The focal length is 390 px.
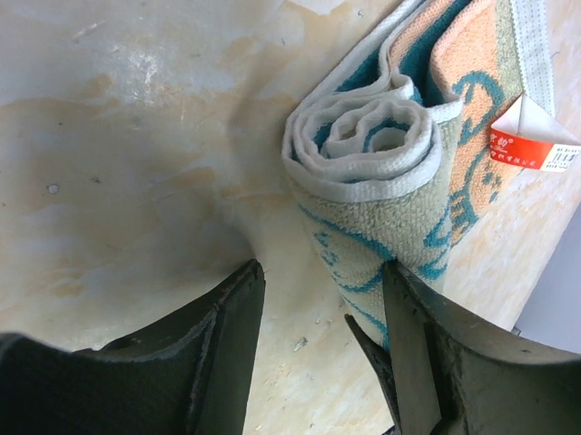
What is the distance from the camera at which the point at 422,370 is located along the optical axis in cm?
8.8

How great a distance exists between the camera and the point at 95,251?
0.357 feet

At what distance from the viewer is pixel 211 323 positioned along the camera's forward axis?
0.09 meters

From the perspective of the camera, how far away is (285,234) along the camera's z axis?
157 millimetres

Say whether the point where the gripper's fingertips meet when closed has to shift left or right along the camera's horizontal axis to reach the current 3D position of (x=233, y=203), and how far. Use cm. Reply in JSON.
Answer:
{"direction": "left", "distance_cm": 3.0}

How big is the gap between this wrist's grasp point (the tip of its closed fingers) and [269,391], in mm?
90

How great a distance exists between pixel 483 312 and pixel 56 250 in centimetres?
46.1

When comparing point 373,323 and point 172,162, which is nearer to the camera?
point 172,162

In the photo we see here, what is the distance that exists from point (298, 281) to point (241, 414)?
70 millimetres

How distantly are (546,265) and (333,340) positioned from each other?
2.054 ft

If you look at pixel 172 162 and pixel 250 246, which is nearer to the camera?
pixel 172 162

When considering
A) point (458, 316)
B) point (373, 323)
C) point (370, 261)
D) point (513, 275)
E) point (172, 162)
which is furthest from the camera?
point (513, 275)

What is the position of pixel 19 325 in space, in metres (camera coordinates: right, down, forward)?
(-0.069, 0.028, 0.104)

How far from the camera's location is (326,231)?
13.0 centimetres

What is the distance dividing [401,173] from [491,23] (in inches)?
4.13

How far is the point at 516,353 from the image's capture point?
0.200 feet

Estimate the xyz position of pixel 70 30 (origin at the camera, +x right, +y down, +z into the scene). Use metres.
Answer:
(-0.046, -0.039, 0.085)

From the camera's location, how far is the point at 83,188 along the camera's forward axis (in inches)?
3.92

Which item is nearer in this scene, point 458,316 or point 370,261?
point 458,316

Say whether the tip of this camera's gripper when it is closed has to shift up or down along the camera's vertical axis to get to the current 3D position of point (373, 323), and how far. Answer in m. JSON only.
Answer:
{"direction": "down", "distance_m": 0.028}

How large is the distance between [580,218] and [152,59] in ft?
2.48

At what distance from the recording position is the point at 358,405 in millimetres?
296

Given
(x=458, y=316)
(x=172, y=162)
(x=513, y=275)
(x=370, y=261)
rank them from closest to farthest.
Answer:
(x=458, y=316) → (x=172, y=162) → (x=370, y=261) → (x=513, y=275)

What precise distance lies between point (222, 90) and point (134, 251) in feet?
0.17

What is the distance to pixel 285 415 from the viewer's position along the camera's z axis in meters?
0.22

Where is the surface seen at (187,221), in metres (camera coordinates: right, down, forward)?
(-0.031, 0.001, 0.124)

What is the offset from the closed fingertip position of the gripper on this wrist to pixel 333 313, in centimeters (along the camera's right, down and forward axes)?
(1.2, 3.2, 6.1)
